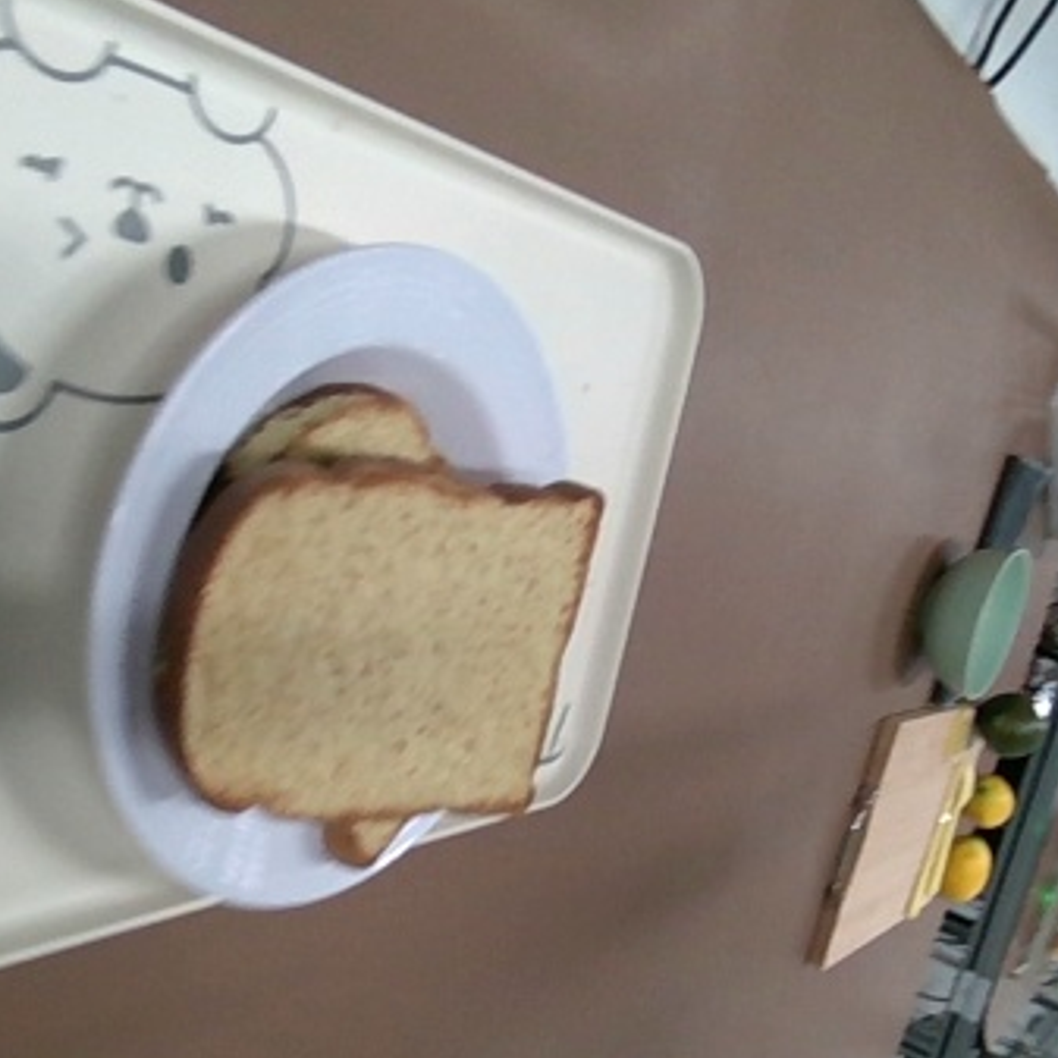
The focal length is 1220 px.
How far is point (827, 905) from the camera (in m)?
1.065
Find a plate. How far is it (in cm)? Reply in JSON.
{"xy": [425, 324], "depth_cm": 39.3}
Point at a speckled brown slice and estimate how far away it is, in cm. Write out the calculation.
Pixel: (381, 638)
Edge pixels: (350, 818), (395, 463)
Apparent size = √((395 - 350)² + (818 - 463)²) = 358 px
Actual size ≈ 11.2 cm
Distance = focal length × actual size / apparent size = 1220 × 11.2 / 358 = 38.2 cm
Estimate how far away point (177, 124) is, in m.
0.329
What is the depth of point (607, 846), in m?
0.682
